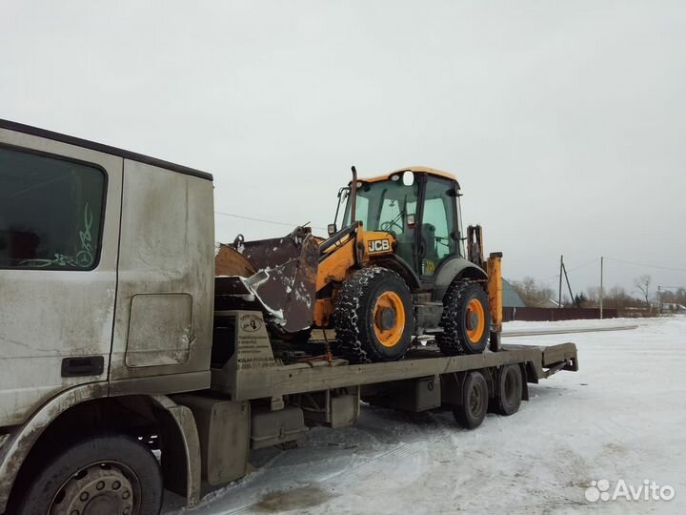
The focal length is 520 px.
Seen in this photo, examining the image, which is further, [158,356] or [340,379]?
[340,379]

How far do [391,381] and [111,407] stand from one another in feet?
11.4

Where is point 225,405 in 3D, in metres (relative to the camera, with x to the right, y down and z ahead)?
(-0.86, 1.08, 3.81)

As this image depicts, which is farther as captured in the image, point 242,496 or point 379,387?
point 379,387

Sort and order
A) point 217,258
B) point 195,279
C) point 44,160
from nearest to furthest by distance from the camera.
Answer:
point 44,160 < point 195,279 < point 217,258

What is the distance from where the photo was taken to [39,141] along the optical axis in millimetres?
2994

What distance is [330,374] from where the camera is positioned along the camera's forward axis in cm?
472

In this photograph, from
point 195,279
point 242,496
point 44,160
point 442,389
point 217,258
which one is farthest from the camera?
point 442,389

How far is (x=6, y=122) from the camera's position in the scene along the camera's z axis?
9.37 ft

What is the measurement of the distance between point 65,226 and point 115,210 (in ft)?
1.02

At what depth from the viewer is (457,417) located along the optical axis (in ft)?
22.8

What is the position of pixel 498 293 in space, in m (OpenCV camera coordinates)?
(2.43, 0.56, 8.19)

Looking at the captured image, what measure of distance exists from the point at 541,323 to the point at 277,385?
37.2m

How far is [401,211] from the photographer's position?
7.02 metres

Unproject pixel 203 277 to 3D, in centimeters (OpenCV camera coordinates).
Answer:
(-99, 14, 372)

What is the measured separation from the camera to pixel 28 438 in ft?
9.09

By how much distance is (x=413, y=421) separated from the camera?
7375 millimetres

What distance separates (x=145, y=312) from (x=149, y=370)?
376mm

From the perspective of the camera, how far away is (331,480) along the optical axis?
4.86 metres

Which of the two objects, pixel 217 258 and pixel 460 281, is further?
pixel 460 281

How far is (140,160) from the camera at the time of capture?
11.4ft

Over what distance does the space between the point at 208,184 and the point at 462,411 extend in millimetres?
4684

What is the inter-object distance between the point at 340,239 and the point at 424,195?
5.05 feet
